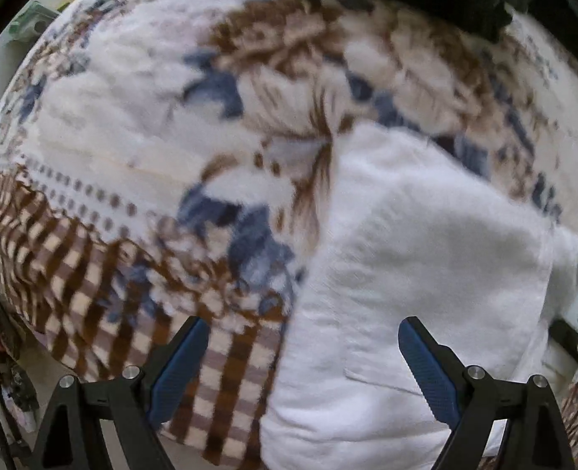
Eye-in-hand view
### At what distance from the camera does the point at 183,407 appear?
about 15.1cm

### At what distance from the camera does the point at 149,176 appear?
about 17.2cm

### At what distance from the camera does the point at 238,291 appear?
about 16.3cm

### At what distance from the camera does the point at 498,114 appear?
about 18.3cm

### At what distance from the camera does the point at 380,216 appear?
about 15.7cm

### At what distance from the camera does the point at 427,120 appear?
about 18.2cm

